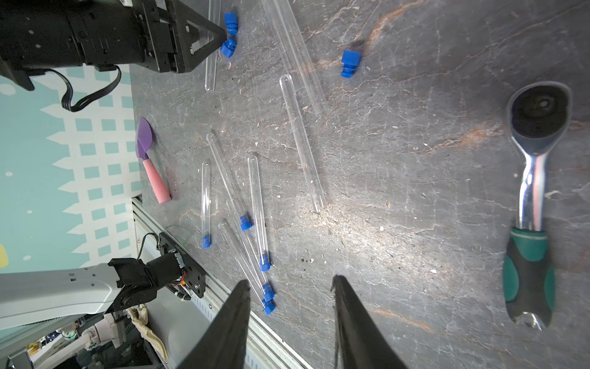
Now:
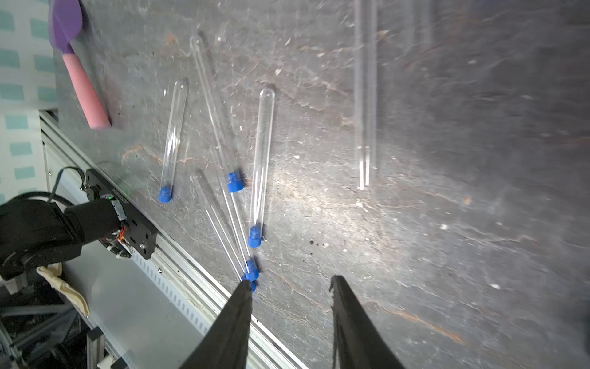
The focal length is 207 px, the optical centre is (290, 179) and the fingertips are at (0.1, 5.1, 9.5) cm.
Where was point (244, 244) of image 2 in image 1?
[260, 271]
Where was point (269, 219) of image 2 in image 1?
[272, 247]
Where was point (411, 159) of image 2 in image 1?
[344, 182]
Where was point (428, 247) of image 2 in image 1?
[377, 247]
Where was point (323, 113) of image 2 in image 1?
[286, 163]
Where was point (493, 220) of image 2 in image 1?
[410, 216]
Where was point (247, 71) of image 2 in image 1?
[240, 147]
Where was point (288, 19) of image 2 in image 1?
[255, 112]
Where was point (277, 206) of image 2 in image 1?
[274, 235]
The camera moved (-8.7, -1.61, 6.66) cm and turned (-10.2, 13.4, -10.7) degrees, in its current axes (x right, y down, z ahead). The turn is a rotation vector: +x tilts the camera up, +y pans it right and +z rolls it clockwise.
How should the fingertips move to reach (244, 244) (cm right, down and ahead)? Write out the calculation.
In image 1: (260, 271)
Lens distortion: small
Without the rotation = (260, 271) rotated by (10.2, -13.4, 10.7) degrees = (198, 223)
Parallax in x = 198 − 244 = -46 px
Pixels from centre = 198 − 290 = -92 px
Depth = (focal length × move right − pixels from centre × move ahead) ÷ parallax = (207 × (-8.7) − (-92) × 6.66) ÷ (-46) = (-1800.9 − (-612.72)) ÷ (-46) = -1188.18 ÷ (-46) = 25.8 cm
Right of the camera ≈ -5.7 cm
Down from the camera ≈ 7.7 cm
From the fingertips = (right, down, depth) − fingertips = (-5.7, 7.7, 25.8) − (0.1, 5.1, 9.5) = (-5.8, 2.6, 16.3) cm
Is that point where the fingertips would close? no
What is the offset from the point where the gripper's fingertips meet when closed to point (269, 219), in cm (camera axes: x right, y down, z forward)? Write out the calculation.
In image 1: (272, 247)
Lens distortion: small
Without the rotation = (272, 247) rotated by (10.2, -13.4, 10.7) degrees = (214, 202)
Parallax in x = 214 − 269 = -55 px
Pixels from centre = 214 − 290 = -76 px
Depth = (focal length × move right − pixels from centre × move ahead) ÷ parallax = (207 × (-8.7) − (-76) × 6.66) ÷ (-55) = (-1800.9 − (-506.16)) ÷ (-55) = -1294.74 ÷ (-55) = 23.5 cm
Right of the camera ≈ -2.3 cm
Down from the camera ≈ 4.3 cm
From the fingertips = (right, down, depth) − fingertips = (-2.3, 4.3, 23.5) − (0.1, 5.1, 9.5) = (-2.4, -0.8, 14.0) cm
Is that point where the fingertips would close? no
